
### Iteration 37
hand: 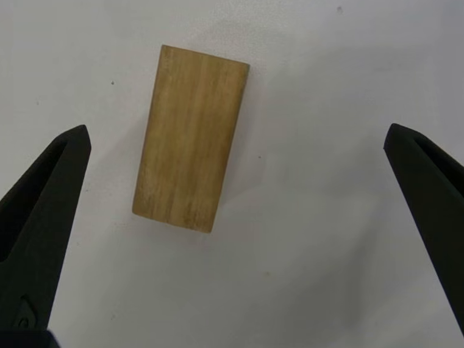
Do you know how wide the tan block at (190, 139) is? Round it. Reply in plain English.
Around 0.03 m, I'd say.

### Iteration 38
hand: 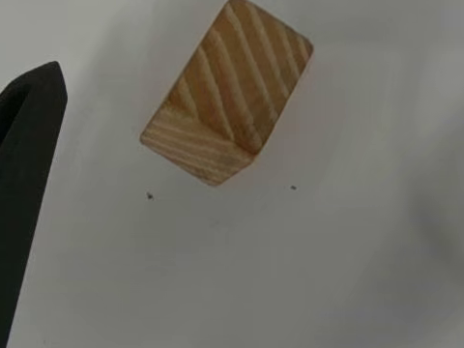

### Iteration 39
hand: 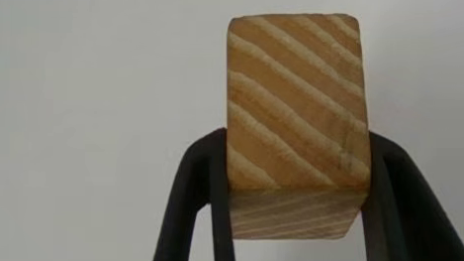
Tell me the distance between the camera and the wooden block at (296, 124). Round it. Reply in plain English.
Somewhere near 0.11 m.
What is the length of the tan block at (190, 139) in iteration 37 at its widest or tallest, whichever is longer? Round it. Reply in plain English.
Best guess, 0.06 m.
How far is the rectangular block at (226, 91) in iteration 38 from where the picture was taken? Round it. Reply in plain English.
I'd say 0.15 m.
